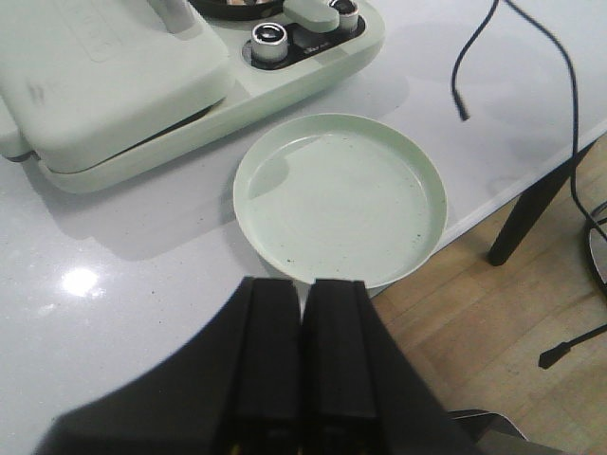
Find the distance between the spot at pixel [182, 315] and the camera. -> I'd say 35.6 centimetres.
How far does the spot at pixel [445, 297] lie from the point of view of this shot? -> The camera is 124.7 centimetres from the spot at pixel [445, 297].
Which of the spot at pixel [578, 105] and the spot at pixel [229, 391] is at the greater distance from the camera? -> The spot at pixel [578, 105] is more distant.
